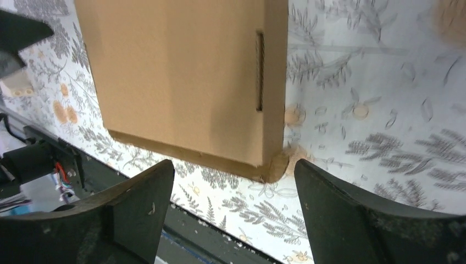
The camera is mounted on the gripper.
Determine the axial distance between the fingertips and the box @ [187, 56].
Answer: The forward distance from the fingertips along the gripper's pointing direction to the box @ [187, 56] is 7.5cm.
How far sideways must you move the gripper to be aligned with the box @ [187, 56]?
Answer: Measured left/right from the fingertips, the box @ [187, 56] sits 3.5cm left.
